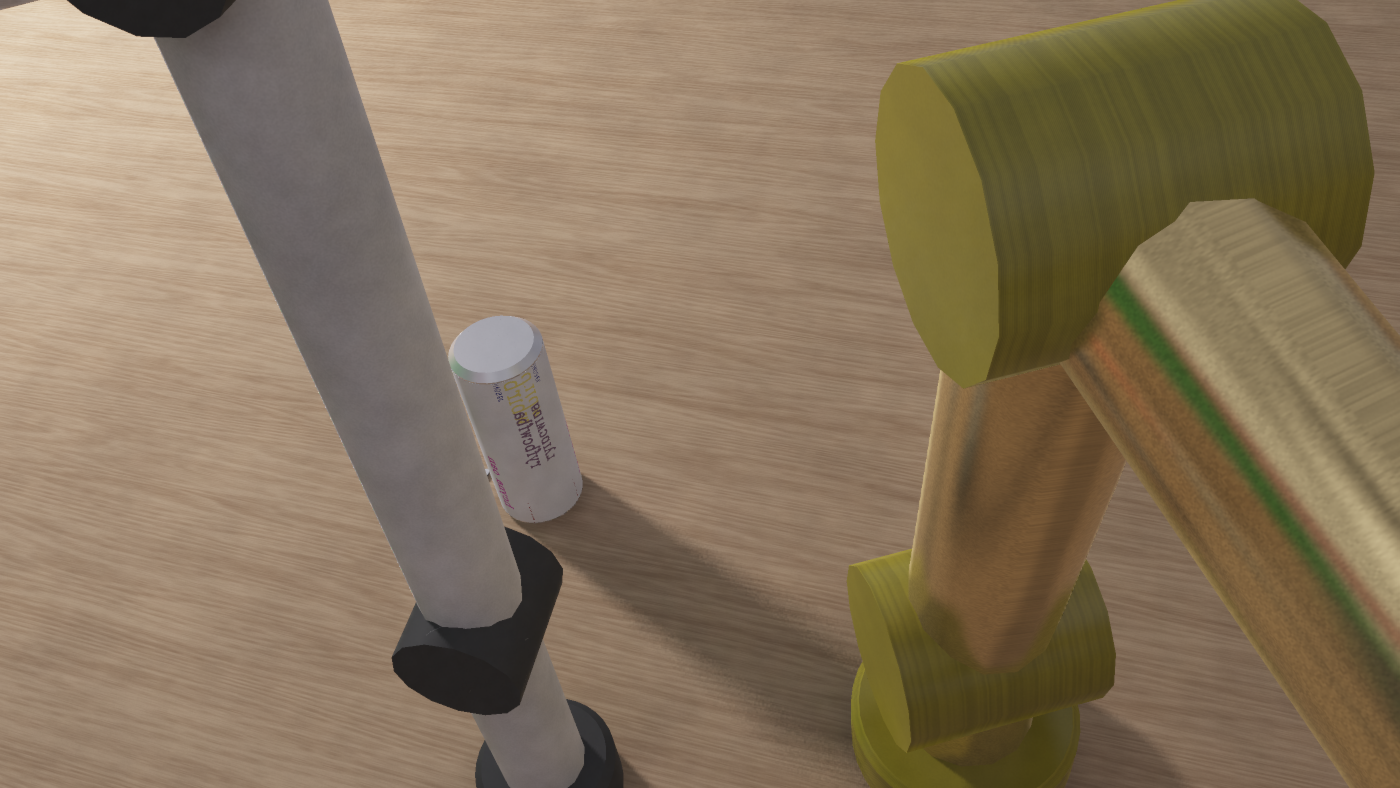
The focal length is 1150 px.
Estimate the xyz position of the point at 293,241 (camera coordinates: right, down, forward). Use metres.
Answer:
(-0.107, -0.040, 0.303)

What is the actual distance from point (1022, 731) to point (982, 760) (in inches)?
0.92

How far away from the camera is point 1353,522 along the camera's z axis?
0.764 ft

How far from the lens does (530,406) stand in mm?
642

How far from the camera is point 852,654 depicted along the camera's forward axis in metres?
0.632

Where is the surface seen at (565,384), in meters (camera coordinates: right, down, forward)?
(-0.093, -0.007, 0.798)

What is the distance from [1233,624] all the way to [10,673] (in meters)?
0.700

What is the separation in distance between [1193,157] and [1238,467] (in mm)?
70

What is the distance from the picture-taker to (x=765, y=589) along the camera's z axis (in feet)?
2.186

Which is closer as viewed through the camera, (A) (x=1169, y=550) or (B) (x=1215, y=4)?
(B) (x=1215, y=4)

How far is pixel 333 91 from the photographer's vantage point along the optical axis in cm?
28.5

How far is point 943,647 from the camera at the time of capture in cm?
47.3

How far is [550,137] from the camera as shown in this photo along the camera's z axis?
3.308 ft

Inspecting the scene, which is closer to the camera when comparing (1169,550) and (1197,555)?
(1197,555)

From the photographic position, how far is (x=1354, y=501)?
0.767ft

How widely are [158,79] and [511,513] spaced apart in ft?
2.376

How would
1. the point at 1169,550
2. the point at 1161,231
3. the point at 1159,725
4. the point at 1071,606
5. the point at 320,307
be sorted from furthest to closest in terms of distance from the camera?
the point at 1169,550 → the point at 1159,725 → the point at 1071,606 → the point at 320,307 → the point at 1161,231

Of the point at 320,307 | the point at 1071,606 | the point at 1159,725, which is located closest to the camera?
the point at 320,307

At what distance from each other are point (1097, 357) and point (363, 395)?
21.0cm

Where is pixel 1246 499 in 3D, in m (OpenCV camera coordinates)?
(0.117, 0.023, 0.246)

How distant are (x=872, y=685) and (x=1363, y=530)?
1.096 ft

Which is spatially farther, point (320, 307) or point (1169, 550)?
point (1169, 550)

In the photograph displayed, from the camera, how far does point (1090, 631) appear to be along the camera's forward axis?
480 mm
